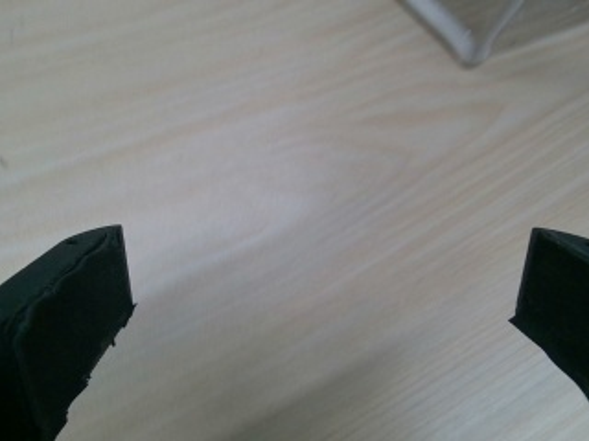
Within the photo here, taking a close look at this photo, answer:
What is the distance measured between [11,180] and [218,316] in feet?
0.331

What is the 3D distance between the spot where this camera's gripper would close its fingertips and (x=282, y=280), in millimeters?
39

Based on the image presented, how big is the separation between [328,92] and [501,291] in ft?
0.373

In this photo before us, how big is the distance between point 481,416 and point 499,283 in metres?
0.049

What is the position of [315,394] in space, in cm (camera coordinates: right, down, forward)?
(0.7, 5.7, 13.2)

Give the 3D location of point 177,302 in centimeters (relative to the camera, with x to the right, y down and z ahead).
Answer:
(-4.2, 2.9, 14.2)

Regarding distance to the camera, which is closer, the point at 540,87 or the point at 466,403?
the point at 466,403

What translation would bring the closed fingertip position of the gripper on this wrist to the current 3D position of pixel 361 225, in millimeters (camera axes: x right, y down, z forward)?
(19, -6, 47)

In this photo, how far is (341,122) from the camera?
18.2cm

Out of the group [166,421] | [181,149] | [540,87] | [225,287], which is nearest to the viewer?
[166,421]

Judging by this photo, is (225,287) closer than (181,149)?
Yes

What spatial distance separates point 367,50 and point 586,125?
11.1 cm

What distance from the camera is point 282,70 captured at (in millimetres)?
194

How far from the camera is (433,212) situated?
0.543 feet

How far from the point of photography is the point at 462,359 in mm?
141

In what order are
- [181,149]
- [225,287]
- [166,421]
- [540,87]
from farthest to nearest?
[540,87] > [181,149] > [225,287] > [166,421]

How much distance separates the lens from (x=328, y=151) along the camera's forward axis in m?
0.175

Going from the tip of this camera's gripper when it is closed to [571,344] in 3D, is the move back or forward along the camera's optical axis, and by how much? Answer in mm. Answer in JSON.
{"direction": "back", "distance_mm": 35}

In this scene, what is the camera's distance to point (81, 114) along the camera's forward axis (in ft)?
0.569

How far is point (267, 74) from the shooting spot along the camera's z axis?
0.629 ft

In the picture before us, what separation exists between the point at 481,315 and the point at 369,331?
4.3cm

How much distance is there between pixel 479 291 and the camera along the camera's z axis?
152 millimetres

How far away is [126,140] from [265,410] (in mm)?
122

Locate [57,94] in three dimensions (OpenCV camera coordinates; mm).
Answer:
(-107, -57, 177)

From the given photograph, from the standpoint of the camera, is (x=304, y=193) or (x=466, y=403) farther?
(x=304, y=193)

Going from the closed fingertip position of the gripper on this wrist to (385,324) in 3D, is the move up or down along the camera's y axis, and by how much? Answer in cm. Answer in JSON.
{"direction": "down", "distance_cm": 3.0}

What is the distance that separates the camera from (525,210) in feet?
0.553
